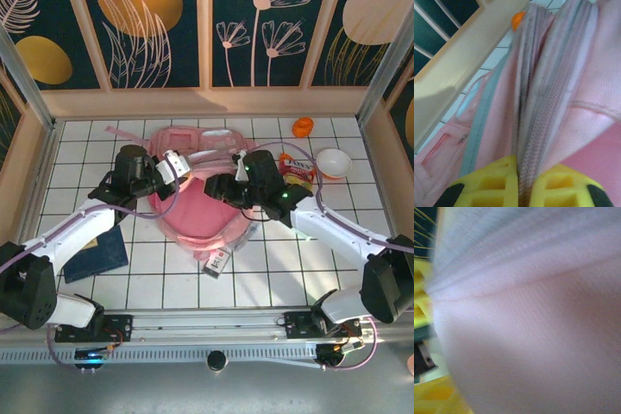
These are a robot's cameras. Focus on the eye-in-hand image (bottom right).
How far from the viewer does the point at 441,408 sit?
0.055 m

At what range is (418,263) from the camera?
12.5cm

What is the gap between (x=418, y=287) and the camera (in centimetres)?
12.1

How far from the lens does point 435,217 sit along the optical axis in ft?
2.040

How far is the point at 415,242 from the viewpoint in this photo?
591 millimetres

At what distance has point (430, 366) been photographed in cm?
15.8

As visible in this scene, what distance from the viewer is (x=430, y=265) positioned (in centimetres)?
12.8
